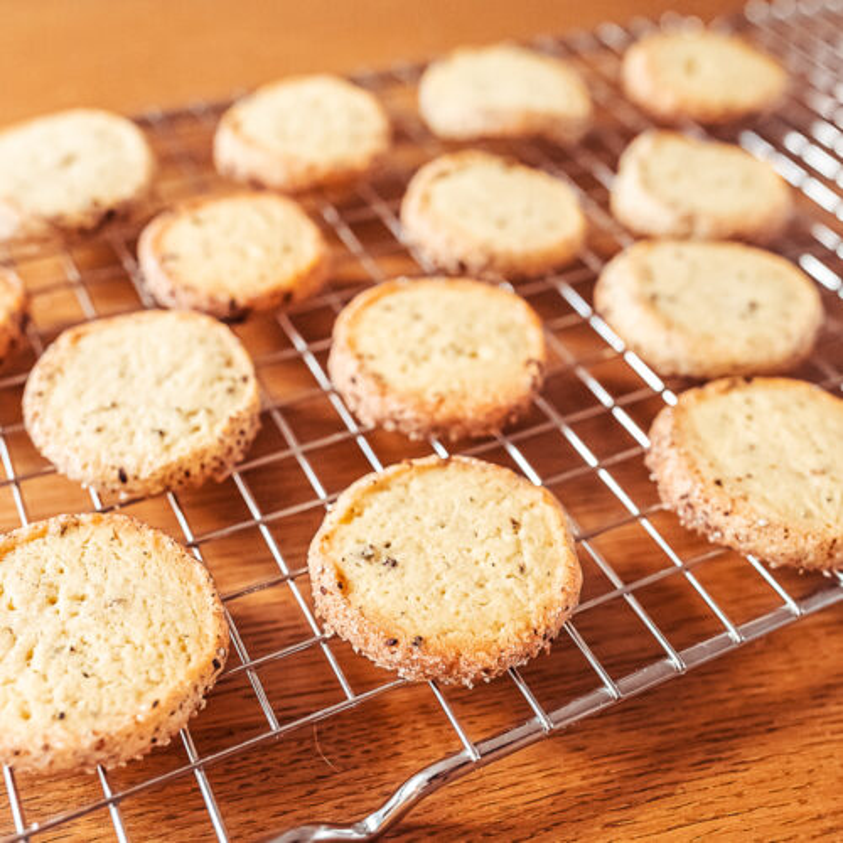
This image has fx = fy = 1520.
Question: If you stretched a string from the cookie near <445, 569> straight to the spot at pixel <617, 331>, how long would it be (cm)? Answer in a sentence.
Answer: The distance from the cookie near <445, 569> to the spot at pixel <617, 331> is 8.4 centimeters.

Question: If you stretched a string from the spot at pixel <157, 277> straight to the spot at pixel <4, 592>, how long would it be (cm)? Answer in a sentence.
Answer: The distance from the spot at pixel <157, 277> to the spot at pixel <4, 592> is 9.2 centimeters.

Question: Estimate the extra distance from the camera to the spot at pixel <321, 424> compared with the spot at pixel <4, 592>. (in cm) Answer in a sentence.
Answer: The depth gap between the spot at pixel <4, 592> and the farther spot at pixel <321, 424> is 5.5 centimeters.

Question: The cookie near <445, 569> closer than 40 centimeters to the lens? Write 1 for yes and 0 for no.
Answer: 1

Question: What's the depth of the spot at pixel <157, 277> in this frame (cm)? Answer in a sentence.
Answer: The picture puts the spot at pixel <157, 277> at a depth of 33.3 centimeters.

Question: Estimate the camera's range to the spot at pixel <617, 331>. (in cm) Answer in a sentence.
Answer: The camera's distance to the spot at pixel <617, 331> comes out to 33.7 centimeters.

